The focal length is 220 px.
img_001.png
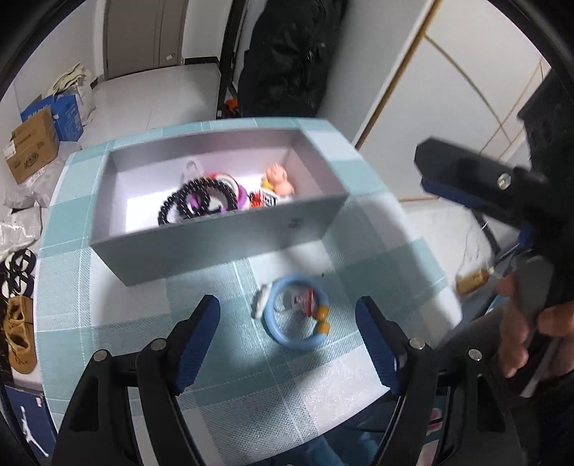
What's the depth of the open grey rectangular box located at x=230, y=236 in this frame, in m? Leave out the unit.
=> 0.142
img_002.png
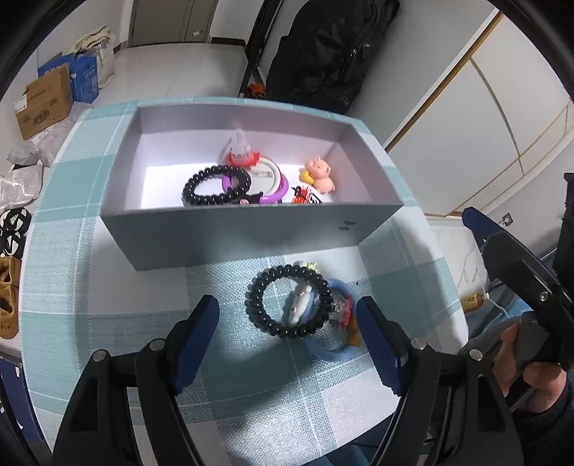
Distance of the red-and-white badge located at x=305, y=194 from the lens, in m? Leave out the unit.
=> 0.188
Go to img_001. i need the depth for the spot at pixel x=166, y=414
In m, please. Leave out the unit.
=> 0.040
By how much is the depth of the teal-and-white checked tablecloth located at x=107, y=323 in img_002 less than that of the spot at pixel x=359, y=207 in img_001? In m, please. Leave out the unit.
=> 0.151
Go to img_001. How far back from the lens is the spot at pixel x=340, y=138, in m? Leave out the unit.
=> 0.329
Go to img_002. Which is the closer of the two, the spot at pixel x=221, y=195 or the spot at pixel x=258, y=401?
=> spot at pixel x=258, y=401
